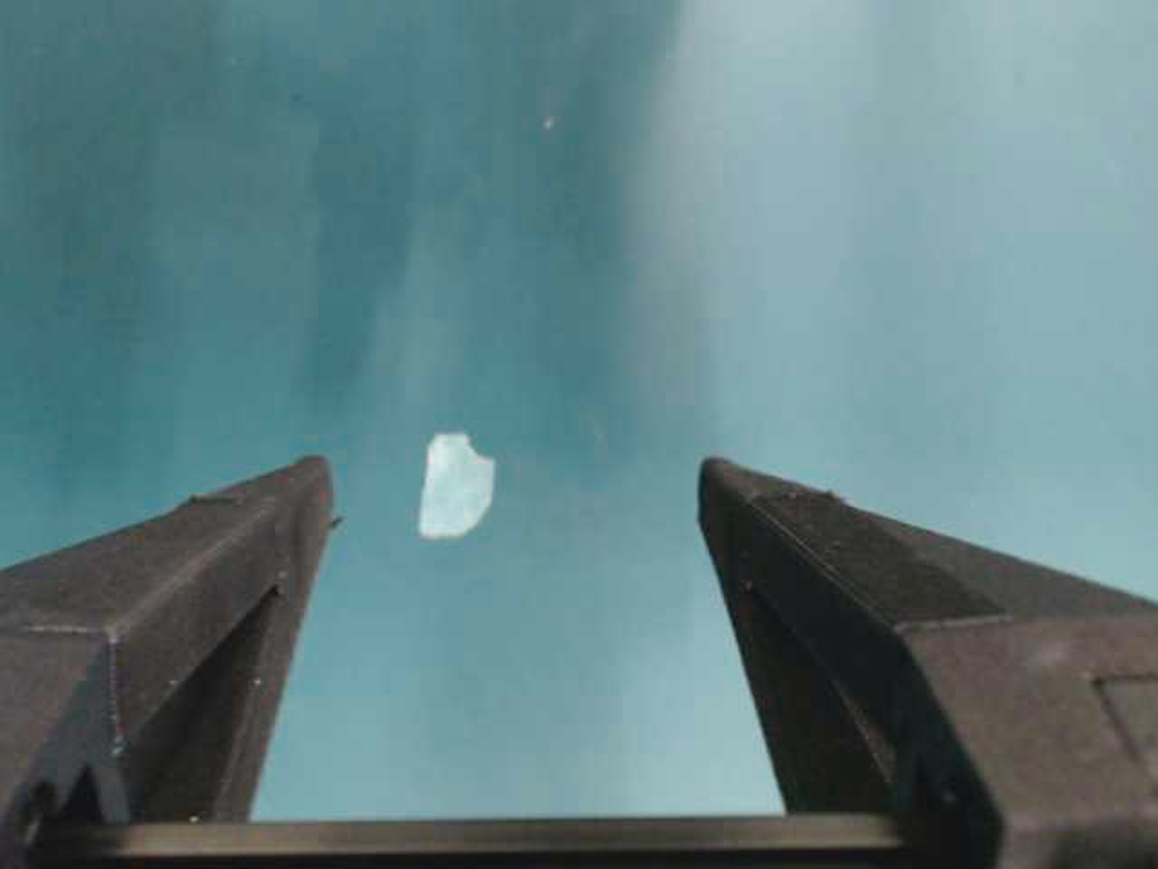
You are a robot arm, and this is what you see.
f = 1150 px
Guess the length of the chip. Use mm.
=> 17 mm
How far into the scene is the chip, counting from the camera in mm?
=> 189 mm
Judging by the image, how wide do you think the chip is in mm?
=> 12 mm
